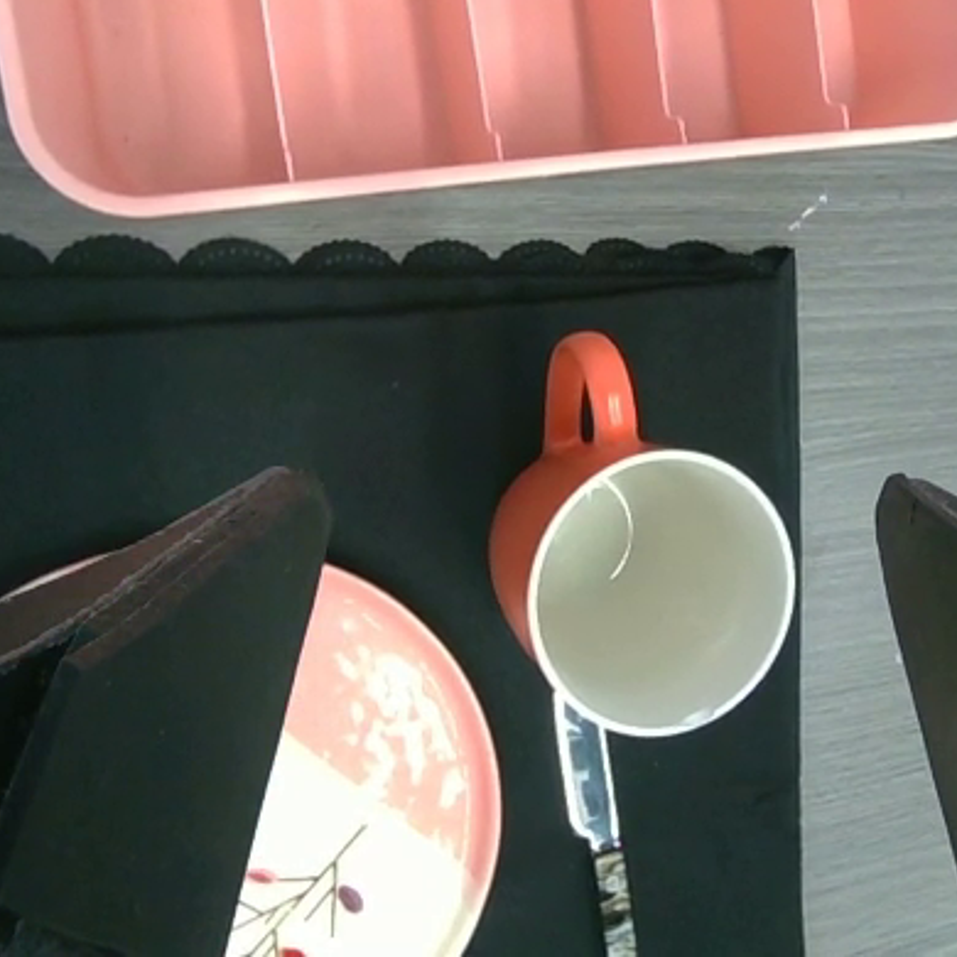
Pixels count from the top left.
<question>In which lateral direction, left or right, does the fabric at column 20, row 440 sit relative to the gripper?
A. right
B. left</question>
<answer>B. left</answer>
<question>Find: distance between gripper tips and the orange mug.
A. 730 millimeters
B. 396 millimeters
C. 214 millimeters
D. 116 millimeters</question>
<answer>C. 214 millimeters</answer>
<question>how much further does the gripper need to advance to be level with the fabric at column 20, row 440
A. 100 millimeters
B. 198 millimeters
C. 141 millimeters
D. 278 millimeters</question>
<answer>A. 100 millimeters</answer>
